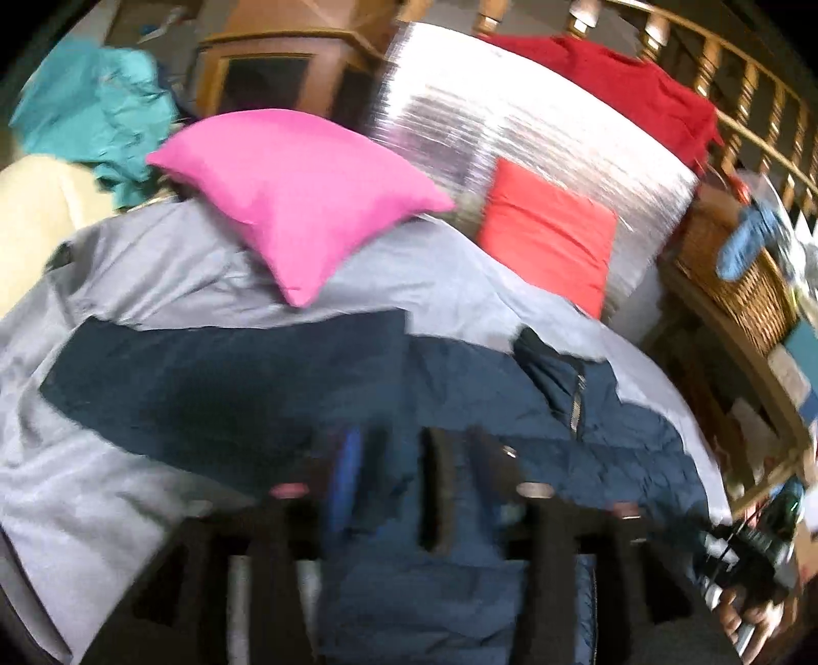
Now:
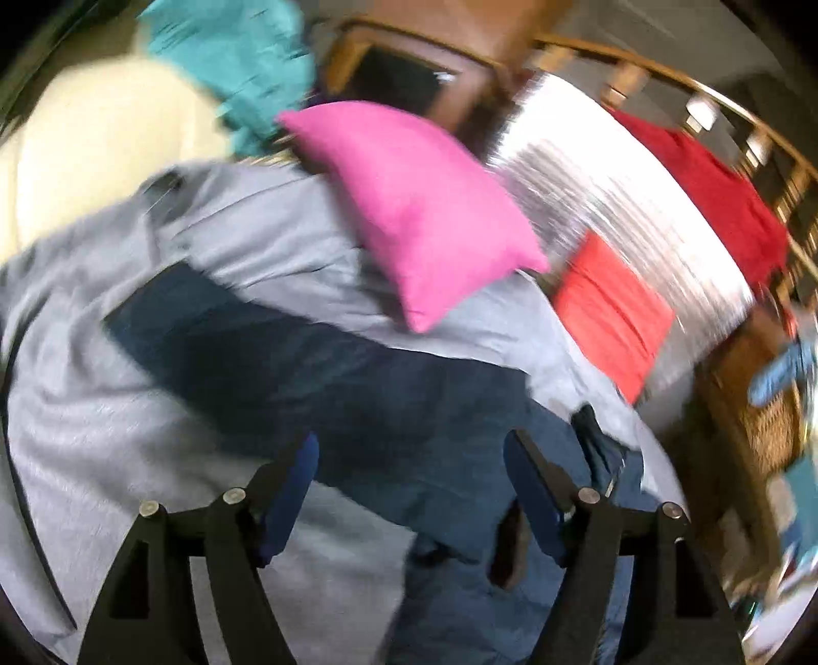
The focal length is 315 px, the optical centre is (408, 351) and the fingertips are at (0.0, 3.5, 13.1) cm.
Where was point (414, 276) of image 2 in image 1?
[281, 255]
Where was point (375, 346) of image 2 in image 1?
[249, 332]
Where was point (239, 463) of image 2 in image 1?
[148, 474]
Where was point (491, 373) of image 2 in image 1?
[357, 321]
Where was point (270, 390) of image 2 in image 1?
[156, 400]
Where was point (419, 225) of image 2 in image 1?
[275, 206]
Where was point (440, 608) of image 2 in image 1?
[356, 590]
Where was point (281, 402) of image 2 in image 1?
[164, 407]
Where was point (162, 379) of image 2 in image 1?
[86, 420]
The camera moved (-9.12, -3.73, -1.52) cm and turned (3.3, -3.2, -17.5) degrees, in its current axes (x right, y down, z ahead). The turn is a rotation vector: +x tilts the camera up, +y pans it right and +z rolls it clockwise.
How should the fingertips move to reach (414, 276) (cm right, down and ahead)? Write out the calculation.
In image 1: (281, 255)
Lens distortion: too large to triangulate
Depth by eye ≈ 33.8 cm
Right of the camera ≈ 0.7 cm
Down from the camera ≈ -8.2 cm
Offset = (right, down, depth) - fingertips = (0.7, -8.2, 33.8) - (0.0, 3.5, 13.1) = (0.7, -11.7, 20.7) cm
Between the fingers? no
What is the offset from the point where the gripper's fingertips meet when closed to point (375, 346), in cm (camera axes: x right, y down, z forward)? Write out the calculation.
In image 1: (249, 332)
Lens distortion: too large to triangulate
Depth by eye ≈ 27.4 cm
Right of the camera = (x - centre x) × depth / focal length = (375 - 408) × 27.4 / 315 = -2.9 cm
Down from the camera = (y - centre y) × depth / focal length = (346 - 351) × 27.4 / 315 = -0.4 cm
Offset = (right, down, depth) - fingertips = (-2.9, -0.4, 27.4) - (0.0, 3.5, 13.1) = (-2.9, -3.9, 14.3) cm
Between the fingers? no
